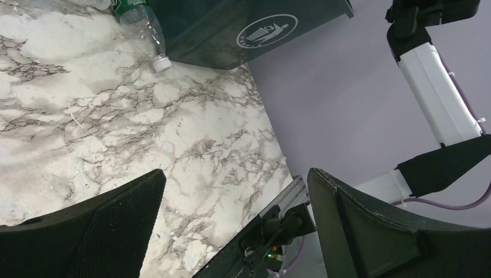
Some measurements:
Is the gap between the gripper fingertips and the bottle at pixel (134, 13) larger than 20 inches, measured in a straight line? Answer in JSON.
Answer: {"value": false}
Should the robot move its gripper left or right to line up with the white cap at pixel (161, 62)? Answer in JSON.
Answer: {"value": "left"}
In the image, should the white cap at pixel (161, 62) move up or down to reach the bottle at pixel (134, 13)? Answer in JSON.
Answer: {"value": "up"}
